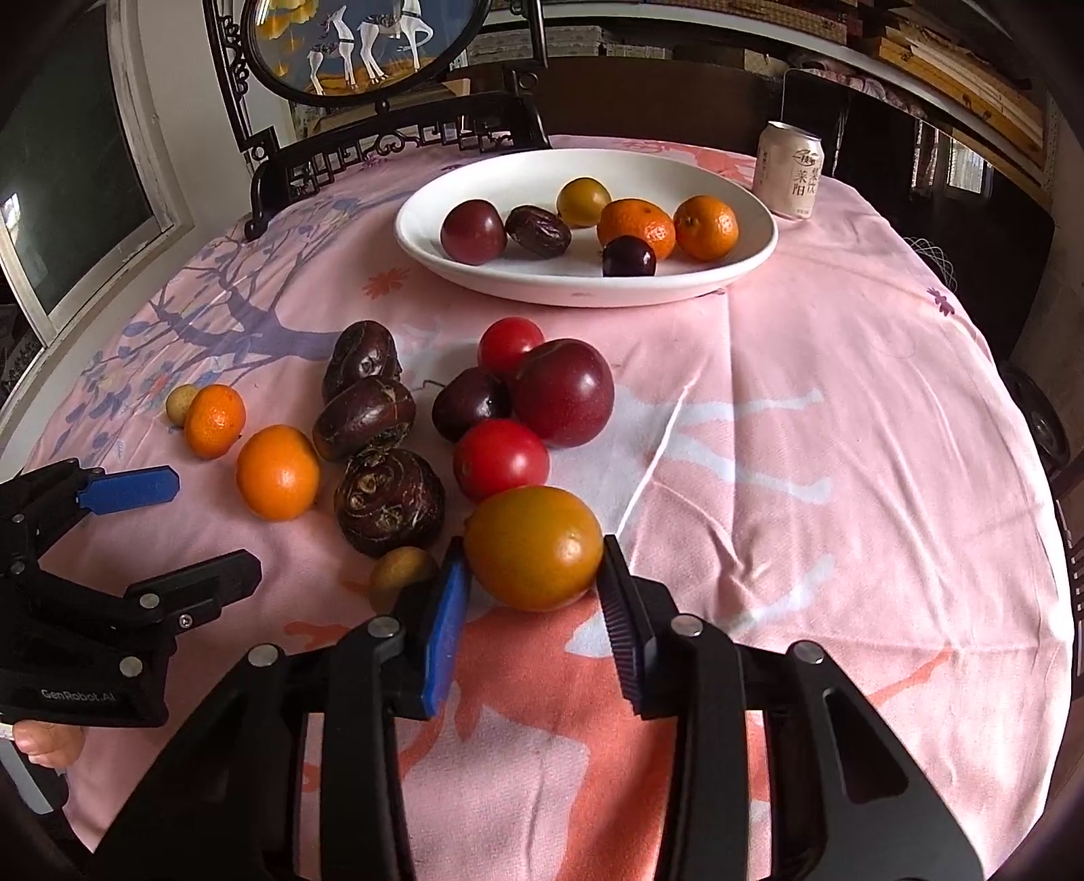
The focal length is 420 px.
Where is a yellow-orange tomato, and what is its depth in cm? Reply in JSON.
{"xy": [534, 547], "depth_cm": 10.1}
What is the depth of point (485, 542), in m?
0.105
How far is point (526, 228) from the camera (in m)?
0.217
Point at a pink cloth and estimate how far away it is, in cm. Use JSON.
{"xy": [847, 475], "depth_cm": 13.6}
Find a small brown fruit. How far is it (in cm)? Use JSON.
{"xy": [402, 568], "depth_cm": 11.3}
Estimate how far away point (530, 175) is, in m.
0.316
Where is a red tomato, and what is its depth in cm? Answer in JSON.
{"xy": [500, 459], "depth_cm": 12.8}
